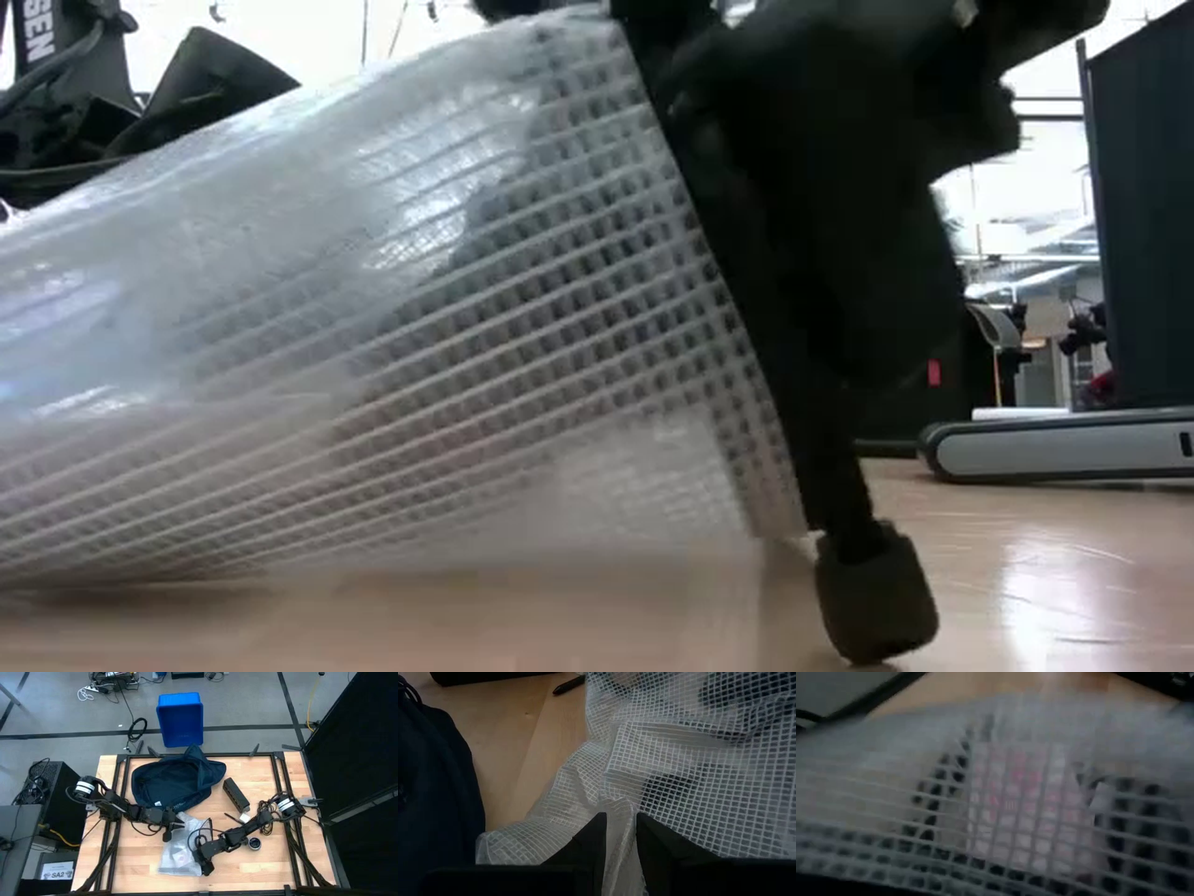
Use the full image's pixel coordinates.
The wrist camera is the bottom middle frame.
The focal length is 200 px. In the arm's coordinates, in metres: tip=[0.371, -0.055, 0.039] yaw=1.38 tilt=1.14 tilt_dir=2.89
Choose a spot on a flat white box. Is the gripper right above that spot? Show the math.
Flat white box: pixel (671, 750)
Where the gripper would land: (612, 836)
Gap right in the picture ≈ 0.048 m
Gap up in the picture ≈ 0.068 m
Picture right, in the arm's axes = (cos(yaw), sin(yaw)) = (cos(1.38), sin(1.38)) = (0.190, 0.982)
Picture up, in the arm's axes = (-sin(yaw), cos(yaw)) = (-0.982, 0.190)
Move = gap right × picture right + gap up × picture up = 0.048 × (0.190, 0.982) + 0.068 × (-0.982, 0.190) = (-0.058, 0.060) m
Target = tip + move = (0.371, -0.055) + (-0.058, 0.060) = (0.313, 0.005) m
Distance to move = √((-0.058)² + 0.060²) = 0.083 m
Lined up (within 0.02 m)? 0.083 ≥ 0.02, so no
